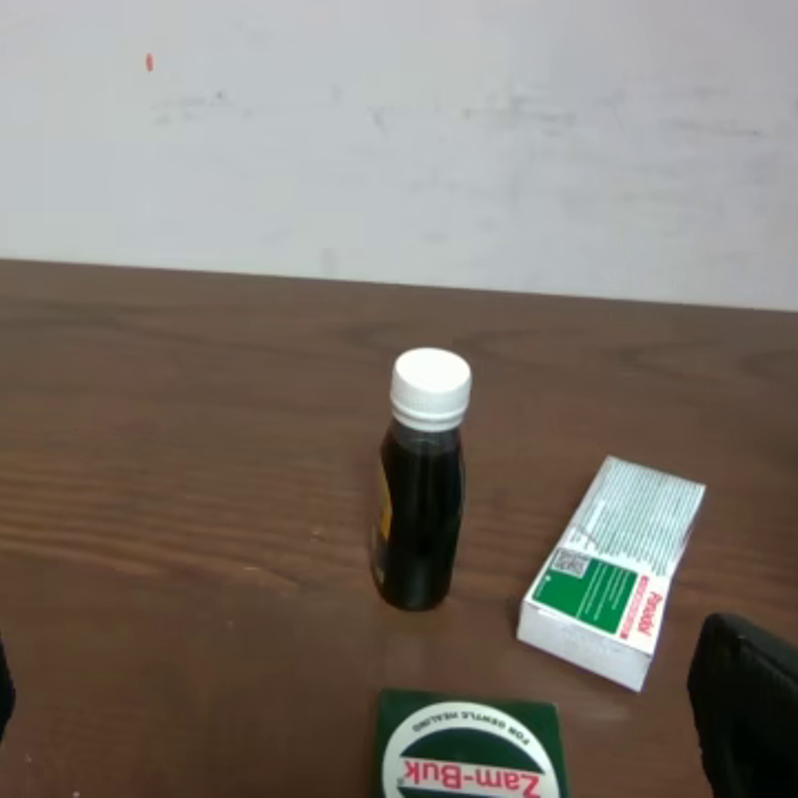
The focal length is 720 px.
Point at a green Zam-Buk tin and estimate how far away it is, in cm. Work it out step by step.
Position in the image: (464, 750)
Edges: (377, 743), (561, 743)
Span in pixels = 561 - 377 = 184 px
True span ≈ 6.2 cm
Depth = focal length * true span / span in pixels = 720 * 6.2 / 184 = 24.3 cm
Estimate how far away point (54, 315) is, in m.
0.551
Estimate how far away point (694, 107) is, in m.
0.516
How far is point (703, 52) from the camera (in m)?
0.496
